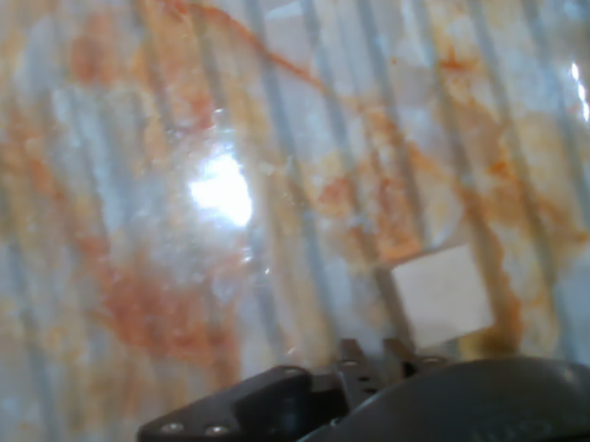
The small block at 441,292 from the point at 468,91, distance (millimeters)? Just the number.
181
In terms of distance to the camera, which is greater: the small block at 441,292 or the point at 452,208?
point at 452,208
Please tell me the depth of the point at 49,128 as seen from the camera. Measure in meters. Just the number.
0.442
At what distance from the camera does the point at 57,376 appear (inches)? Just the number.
16.8
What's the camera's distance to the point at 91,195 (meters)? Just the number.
0.440
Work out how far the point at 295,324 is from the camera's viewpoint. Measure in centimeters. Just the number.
44.1
